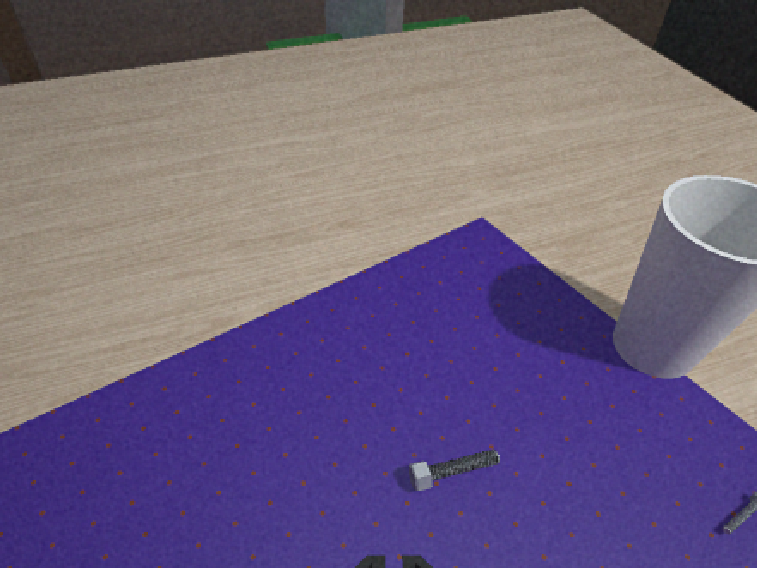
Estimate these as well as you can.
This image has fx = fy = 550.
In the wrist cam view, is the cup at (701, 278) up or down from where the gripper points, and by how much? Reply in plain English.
You need 3.0 inches up.

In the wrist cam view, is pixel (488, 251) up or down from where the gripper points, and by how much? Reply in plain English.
You need 3.7 inches up.

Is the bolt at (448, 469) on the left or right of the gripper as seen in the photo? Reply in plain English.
Right, I think.

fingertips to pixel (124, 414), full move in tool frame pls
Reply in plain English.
5.6 inches left, 0.2 inches up and 5.4 inches forward in the hand's frame.

